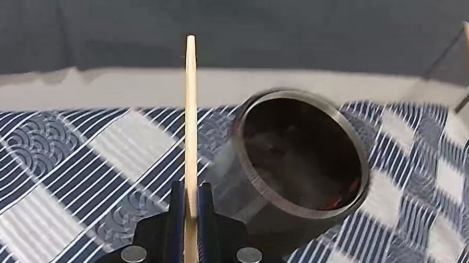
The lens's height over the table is 0.312 metres.
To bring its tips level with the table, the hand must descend 0.191 metres.
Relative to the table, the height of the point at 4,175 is 0.000 metres.
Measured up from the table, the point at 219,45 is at 0.054 metres.
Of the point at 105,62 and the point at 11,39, the point at 11,39 is higher.
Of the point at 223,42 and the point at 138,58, the point at 138,58 is lower.
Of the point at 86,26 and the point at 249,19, the point at 86,26 is lower.
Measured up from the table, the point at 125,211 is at 0.000 metres.
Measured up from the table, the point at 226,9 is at 0.112 metres.
